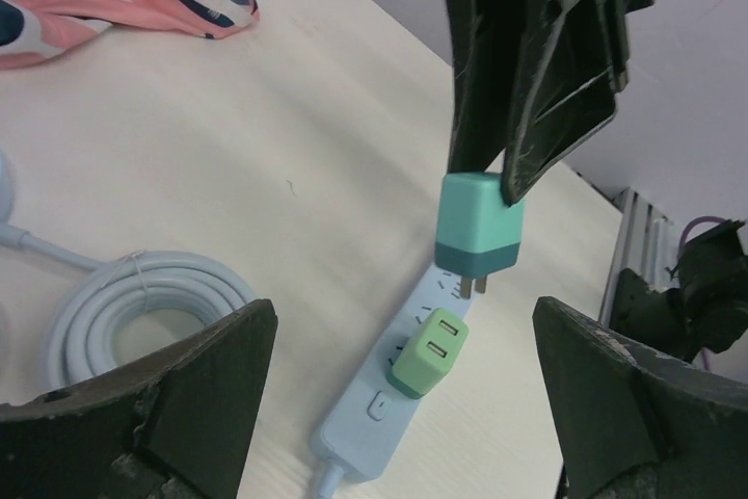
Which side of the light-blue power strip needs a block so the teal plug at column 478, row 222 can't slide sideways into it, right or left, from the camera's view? right
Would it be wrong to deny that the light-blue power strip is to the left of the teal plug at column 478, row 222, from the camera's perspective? yes
